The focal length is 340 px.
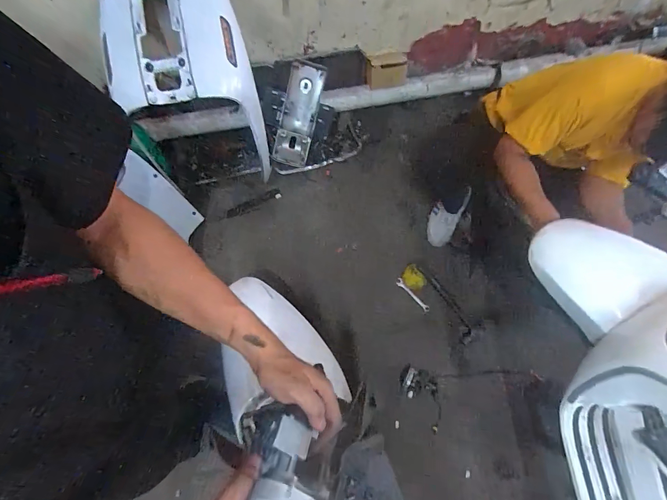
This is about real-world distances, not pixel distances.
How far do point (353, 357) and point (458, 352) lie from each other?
0.406 metres

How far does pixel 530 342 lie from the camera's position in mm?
1156

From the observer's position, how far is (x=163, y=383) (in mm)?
790

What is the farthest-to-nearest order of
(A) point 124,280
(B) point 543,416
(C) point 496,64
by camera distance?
(C) point 496,64, (B) point 543,416, (A) point 124,280

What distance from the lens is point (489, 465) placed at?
1.173 metres

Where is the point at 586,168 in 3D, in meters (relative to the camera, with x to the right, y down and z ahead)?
(0.730, -0.235, 0.980)

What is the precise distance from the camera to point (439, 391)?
4.167 ft

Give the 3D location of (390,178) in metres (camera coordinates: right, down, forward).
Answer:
(0.237, -0.297, 1.408)

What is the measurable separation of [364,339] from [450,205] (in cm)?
62.5

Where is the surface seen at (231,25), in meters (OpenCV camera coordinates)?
(-0.277, -0.612, 0.928)

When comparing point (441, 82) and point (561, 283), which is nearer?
point (561, 283)

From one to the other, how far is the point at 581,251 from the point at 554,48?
1.052m

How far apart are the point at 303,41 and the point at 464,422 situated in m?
1.485

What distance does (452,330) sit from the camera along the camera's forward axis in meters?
1.270

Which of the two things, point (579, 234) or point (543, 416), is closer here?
point (579, 234)

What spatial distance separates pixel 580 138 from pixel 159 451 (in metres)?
1.244

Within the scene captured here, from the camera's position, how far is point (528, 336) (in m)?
1.159

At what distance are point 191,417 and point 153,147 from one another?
0.916 meters

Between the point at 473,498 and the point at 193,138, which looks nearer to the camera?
the point at 473,498

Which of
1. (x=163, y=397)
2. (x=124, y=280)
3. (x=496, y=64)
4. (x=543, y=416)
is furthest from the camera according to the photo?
(x=496, y=64)

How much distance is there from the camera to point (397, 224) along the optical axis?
4.544ft

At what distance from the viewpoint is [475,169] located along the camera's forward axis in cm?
121.8

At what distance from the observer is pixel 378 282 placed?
1.368 m
